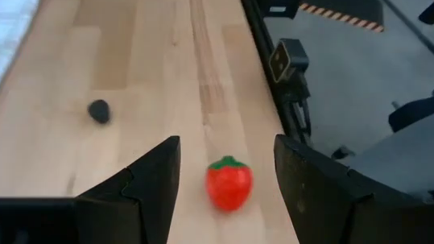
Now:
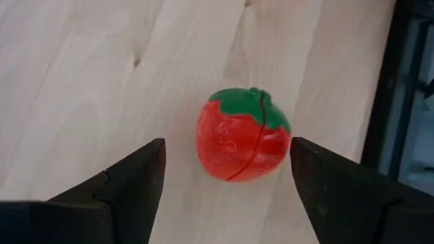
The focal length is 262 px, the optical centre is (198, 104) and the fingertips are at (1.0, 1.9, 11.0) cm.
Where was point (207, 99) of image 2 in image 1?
[204, 172]
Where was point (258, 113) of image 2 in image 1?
[232, 164]
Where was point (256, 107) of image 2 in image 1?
[229, 162]
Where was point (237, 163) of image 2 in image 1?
[232, 191]
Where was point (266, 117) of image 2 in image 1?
[235, 164]
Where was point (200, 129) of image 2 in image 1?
[208, 186]
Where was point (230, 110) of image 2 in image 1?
[218, 168]
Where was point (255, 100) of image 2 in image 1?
[227, 160]
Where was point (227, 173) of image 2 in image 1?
[230, 200]
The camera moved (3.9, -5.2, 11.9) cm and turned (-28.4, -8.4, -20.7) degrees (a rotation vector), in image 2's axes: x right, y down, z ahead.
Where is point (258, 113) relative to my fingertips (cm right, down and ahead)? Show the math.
Same point in image 1: (232, 164)
Lens distortion: small
With the camera's turn undone = (232, 164) rotated by (28.4, 8.4, 20.7) degrees = (272, 50)
Disparity in y = 50 − 113 = -63 px
Pixels from centre = 50 − 104 = -54 px
Depth = (focal length × move down − pixels from centre × move ahead) / disparity = (262 × (-5.2) − (-54) × 11.9) / (-63) = (-1362.4 − (-642.6)) / (-63) = -719.8 / (-63) = 11.4 cm
Right of the camera = (x − centre x) × depth / focal length = (258 − 198) × 11.4 / 262 = 2.6 cm
Down from the camera = (y − centre y) × depth / focal length = (113 − 104) × 11.4 / 262 = 0.4 cm
Offset = (right, down, depth) − fingertips = (2.6, 0.4, 11.4) − (1.0, 1.9, 11.0) = (1.6, -1.5, 0.4) cm
Would the fingertips close on that exact spot? maybe
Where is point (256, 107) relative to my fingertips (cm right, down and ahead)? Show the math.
Same point in image 1: (229, 162)
Lens distortion: small
With the camera's turn undone = (229, 162) rotated by (28.4, 8.4, 20.7) degrees = (270, 47)
Disparity in y = 47 − 107 = -60 px
Pixels from centre = 47 − 104 = -57 px
Depth = (focal length × move down − pixels from centre × move ahead) / disparity = (262 × (-5.2) − (-57) × 11.9) / (-60) = (-1362.4 − (-678.3)) / (-60) = -684.1 / (-60) = 11.4 cm
Right of the camera = (x − centre x) × depth / focal length = (256 − 198) × 11.4 / 262 = 2.5 cm
Down from the camera = (y − centre y) × depth / focal length = (107 − 104) × 11.4 / 262 = 0.1 cm
Offset = (right, down, depth) − fingertips = (2.5, 0.1, 11.4) − (1.0, 1.9, 11.0) = (1.5, -1.8, 0.4) cm
Would the fingertips close on that exact spot? maybe
